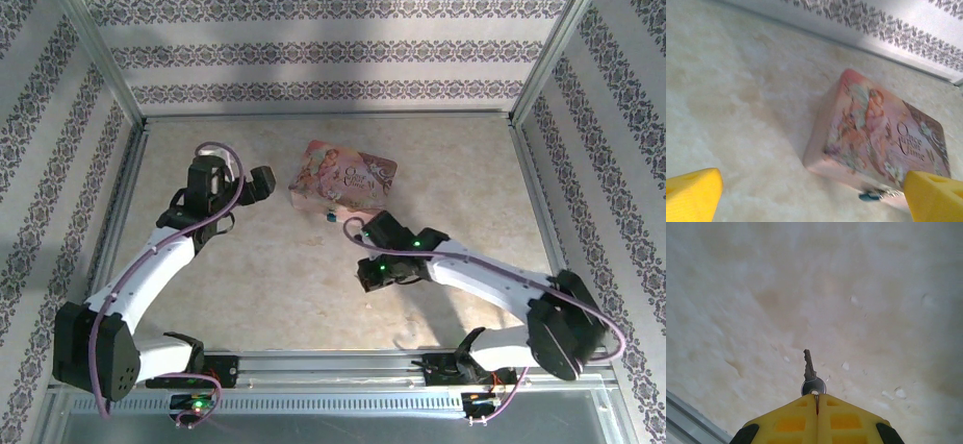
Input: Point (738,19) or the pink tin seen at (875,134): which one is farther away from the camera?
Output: Point (738,19)
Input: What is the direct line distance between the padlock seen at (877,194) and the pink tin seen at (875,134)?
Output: Approx. 0.094 meters
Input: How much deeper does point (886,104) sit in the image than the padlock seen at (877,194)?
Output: Approx. 0.049 meters
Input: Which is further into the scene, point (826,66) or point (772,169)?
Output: Point (826,66)
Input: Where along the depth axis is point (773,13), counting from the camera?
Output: Approx. 0.443 meters
